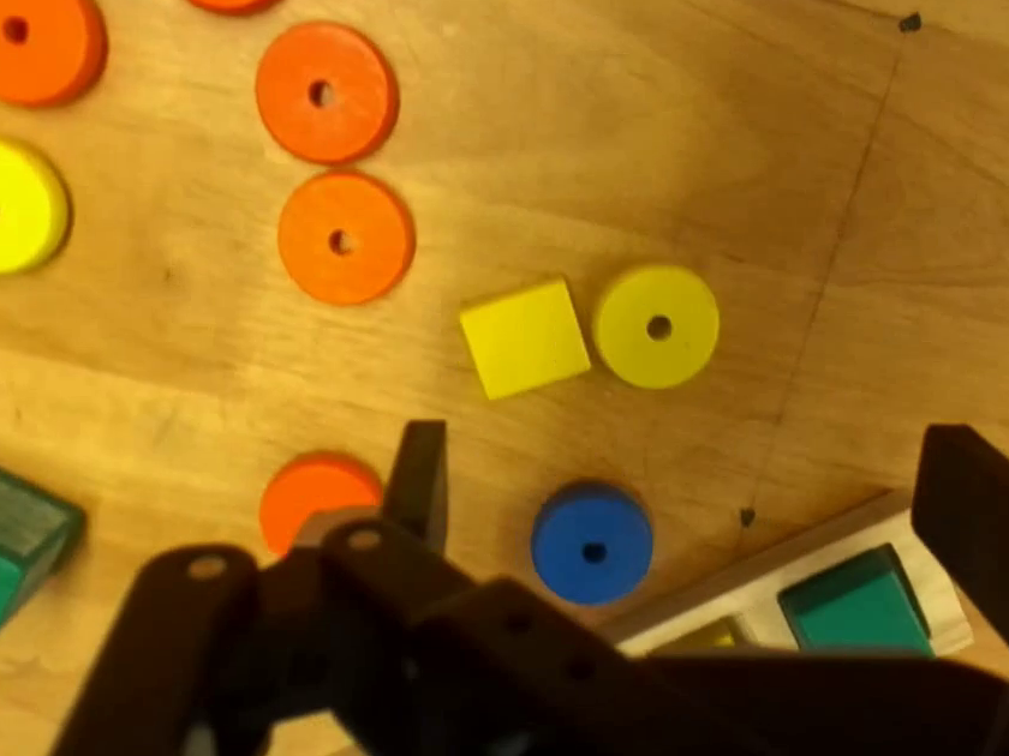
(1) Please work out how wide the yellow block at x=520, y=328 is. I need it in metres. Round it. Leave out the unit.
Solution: 0.03
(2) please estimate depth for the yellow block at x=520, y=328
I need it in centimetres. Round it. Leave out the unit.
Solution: 25
